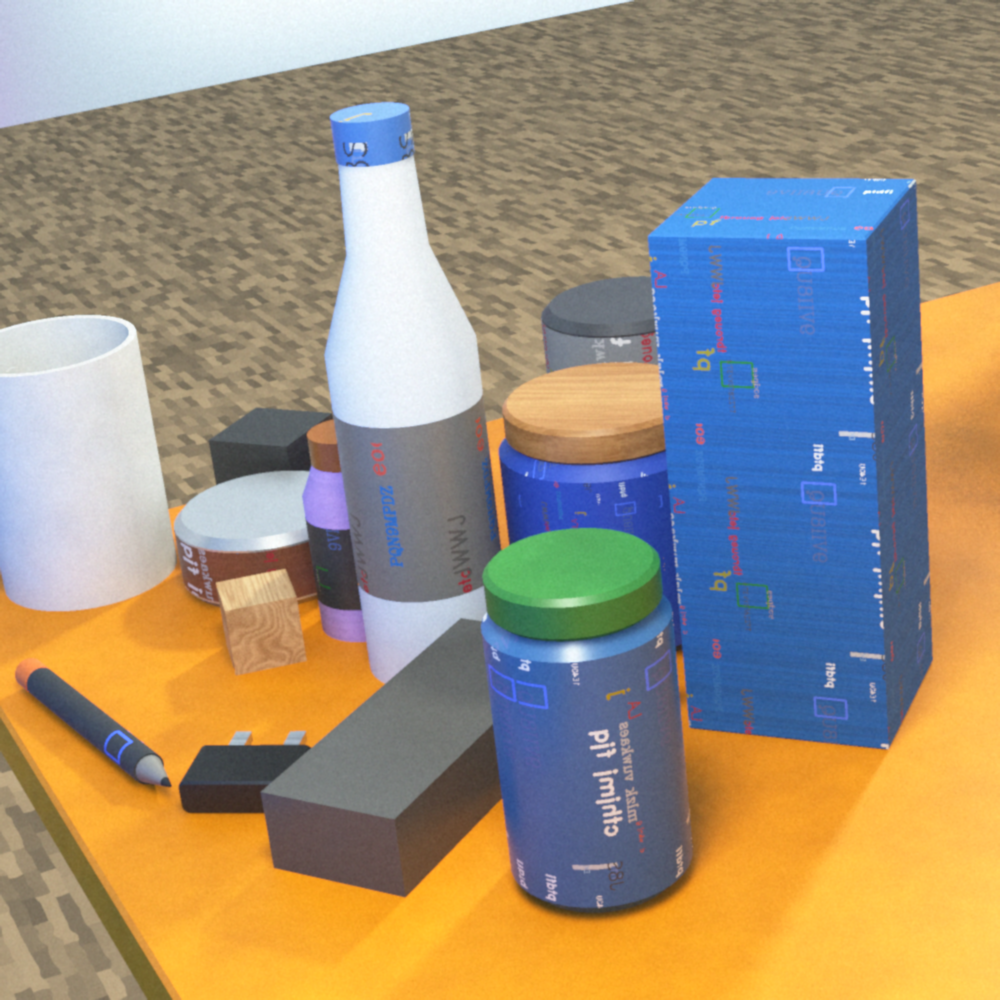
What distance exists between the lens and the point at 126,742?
0.854 meters

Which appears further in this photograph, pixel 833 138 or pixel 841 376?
pixel 833 138

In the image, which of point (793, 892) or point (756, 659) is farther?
point (756, 659)

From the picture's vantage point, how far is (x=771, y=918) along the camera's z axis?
2.365ft

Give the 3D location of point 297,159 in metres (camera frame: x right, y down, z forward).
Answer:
(-0.433, -0.728, 4.715)

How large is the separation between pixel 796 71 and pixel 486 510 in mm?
4261

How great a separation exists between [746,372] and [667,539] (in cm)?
12.1

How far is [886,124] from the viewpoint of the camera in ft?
14.600

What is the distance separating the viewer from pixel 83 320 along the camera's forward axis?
3.377ft

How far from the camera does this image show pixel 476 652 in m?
0.851

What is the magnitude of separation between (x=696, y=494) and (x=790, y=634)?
0.063 m

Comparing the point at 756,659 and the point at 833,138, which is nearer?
the point at 756,659

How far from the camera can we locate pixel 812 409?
76.7cm

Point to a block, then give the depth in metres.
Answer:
(261, 621), 0.919 metres

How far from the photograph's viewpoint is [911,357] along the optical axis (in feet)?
2.639

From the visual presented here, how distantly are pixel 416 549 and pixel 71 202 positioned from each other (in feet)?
12.678

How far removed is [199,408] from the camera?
3.329 m

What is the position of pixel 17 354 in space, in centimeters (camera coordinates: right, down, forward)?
(-22.5, -6.8, 103.0)
